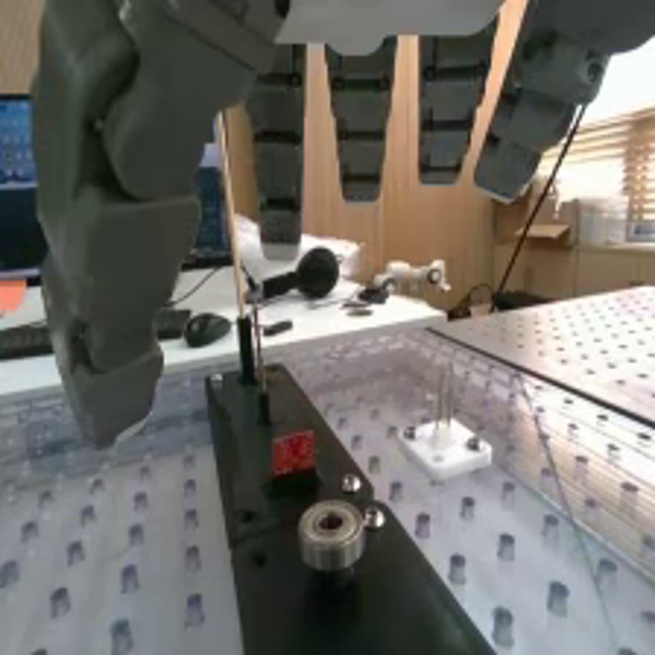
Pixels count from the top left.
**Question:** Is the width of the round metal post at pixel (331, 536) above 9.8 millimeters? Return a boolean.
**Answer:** true

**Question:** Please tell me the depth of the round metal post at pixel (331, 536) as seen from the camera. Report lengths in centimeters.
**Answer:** 13.8 centimeters

